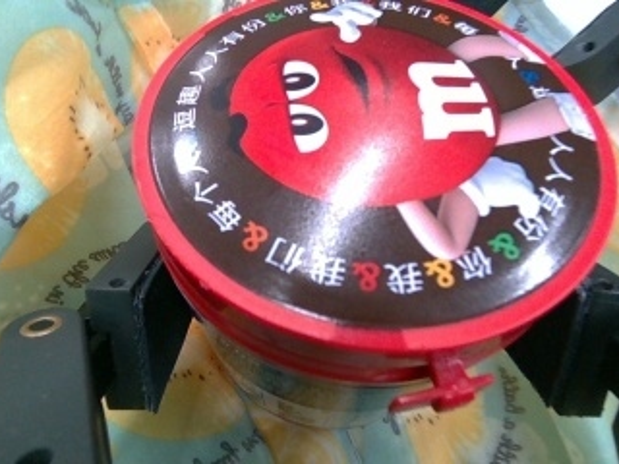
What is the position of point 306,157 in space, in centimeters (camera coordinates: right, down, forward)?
(0.0, -0.9, 5.3)

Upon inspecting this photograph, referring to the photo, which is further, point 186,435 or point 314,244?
point 186,435

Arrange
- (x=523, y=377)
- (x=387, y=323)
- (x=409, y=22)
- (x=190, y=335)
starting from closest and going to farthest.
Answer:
(x=387, y=323) < (x=409, y=22) < (x=190, y=335) < (x=523, y=377)

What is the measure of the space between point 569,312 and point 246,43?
0.229 feet

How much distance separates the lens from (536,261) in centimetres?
4.9

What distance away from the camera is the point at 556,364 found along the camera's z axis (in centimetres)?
7.7

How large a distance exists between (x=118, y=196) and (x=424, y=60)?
0.096 metres

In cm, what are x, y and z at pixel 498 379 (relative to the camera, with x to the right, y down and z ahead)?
(5.5, 4.3, 12.5)

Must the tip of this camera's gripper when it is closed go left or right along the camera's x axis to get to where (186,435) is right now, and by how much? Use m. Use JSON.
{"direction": "left", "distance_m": 0.036}

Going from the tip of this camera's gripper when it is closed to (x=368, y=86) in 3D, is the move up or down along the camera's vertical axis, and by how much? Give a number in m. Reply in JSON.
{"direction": "up", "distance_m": 0.027}

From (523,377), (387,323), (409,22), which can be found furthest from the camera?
(523,377)

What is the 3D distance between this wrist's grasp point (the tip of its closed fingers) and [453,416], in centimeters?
5.7

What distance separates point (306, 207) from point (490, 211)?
22mm

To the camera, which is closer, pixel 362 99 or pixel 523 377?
pixel 362 99

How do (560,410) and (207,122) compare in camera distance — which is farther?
(560,410)

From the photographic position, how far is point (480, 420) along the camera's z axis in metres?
0.119

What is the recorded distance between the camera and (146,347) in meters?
0.071

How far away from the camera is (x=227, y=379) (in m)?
0.111

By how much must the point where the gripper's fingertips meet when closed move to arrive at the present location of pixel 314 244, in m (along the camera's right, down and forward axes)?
(-0.005, -0.005, -0.065)

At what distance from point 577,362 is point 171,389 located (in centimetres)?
9.1

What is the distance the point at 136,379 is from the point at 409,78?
0.217ft

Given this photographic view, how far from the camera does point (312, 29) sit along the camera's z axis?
0.215 ft

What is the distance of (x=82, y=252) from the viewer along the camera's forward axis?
0.368ft

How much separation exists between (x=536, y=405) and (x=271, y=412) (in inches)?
3.01

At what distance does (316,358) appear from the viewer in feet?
0.156

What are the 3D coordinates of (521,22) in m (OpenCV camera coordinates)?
(0.114, -0.114, 0.230)

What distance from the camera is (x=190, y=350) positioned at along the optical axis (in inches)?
4.10
